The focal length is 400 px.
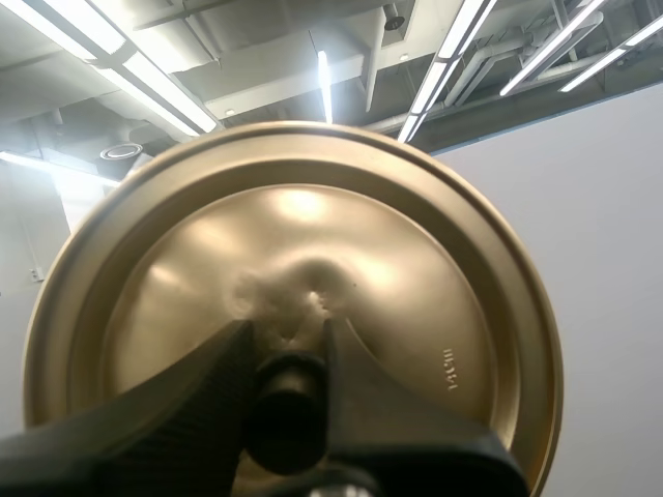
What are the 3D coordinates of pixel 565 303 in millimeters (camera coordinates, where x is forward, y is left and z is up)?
(436, -247, -62)

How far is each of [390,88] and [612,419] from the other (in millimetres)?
3253

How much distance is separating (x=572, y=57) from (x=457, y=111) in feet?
3.138

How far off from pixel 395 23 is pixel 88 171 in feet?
7.129

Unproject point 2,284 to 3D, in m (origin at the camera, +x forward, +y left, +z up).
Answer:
(2.331, 1.964, -0.216)

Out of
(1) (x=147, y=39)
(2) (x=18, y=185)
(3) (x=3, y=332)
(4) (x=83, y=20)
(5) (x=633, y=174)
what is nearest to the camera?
(5) (x=633, y=174)

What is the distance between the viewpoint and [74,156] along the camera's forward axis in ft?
8.377

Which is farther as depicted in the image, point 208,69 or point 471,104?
point 471,104

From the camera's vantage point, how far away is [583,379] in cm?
42.3

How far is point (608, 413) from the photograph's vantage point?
0.412m

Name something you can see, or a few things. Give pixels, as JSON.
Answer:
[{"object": "gold lid", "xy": [403, 270]}]

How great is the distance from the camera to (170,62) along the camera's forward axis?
2096 mm

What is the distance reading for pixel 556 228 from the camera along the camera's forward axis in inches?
17.65

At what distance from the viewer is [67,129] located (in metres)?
2.522

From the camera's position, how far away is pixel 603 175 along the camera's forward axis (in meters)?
0.454

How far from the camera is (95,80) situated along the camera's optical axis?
2.087 m

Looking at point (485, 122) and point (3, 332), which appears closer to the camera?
point (3, 332)

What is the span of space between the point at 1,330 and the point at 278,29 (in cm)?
191.9
